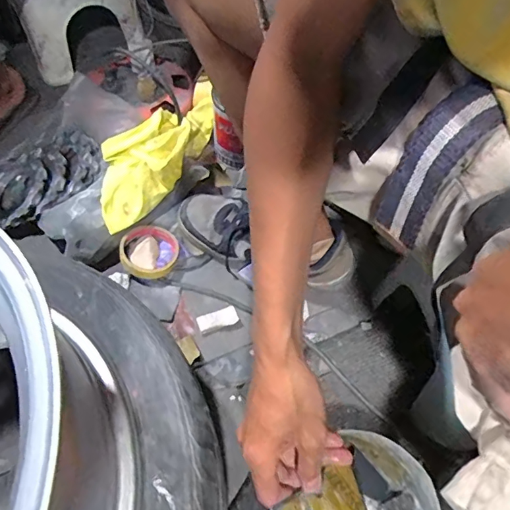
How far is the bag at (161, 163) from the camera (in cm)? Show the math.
Edge pixels: (205, 77), (110, 234)
Actual size ≈ 29.5 cm
Size in the image = √((205 − 110)² + (234 − 77)²) = 184 px
Focal length ≈ 470 px
Depth = focal length × actual size ÷ size in the image = 470 × 29.5 ÷ 184 = 75.4 cm
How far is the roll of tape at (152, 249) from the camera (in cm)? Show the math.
Edge pixels: (118, 252), (179, 252)
Actual size ≈ 9.2 cm
Size in the image = 179 − 118 = 61 px
Depth = focal length × actual size ÷ size in the image = 470 × 9.2 ÷ 61 = 70.9 cm
